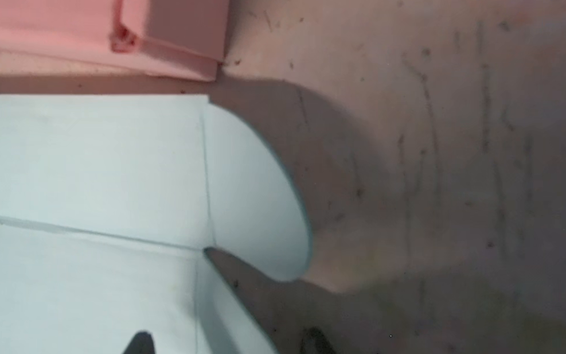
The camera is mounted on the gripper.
The estimated depth of the spot at (14, 314) from the camera is 5 inches.
From the look of it, the spot at (551, 186) is 4 inches from the camera.
A straight line from the spot at (551, 265) to the spot at (243, 303) would be 3 inches long.
The picture puts the spot at (551, 265) at a depth of 4 inches.
The spot at (243, 303) has a depth from the camera of 4 inches.
Relative to the camera, the spot at (70, 105) sits at a depth of 4 inches.
